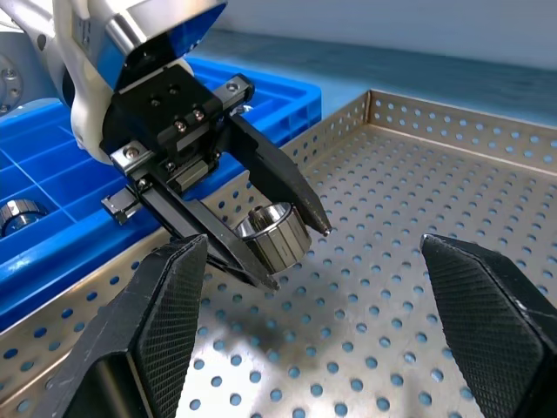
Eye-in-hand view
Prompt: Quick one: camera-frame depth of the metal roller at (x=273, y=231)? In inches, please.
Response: 6.1

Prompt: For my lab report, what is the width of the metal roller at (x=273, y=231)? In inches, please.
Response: 1.4

